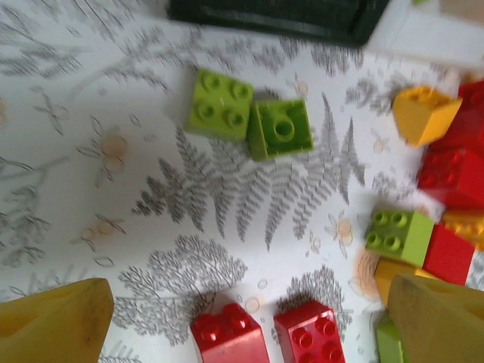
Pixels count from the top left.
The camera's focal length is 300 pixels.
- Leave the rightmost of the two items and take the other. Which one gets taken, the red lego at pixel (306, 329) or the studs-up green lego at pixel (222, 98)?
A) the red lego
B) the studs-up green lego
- B
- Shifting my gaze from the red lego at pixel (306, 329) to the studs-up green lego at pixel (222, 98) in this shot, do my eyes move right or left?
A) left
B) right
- A
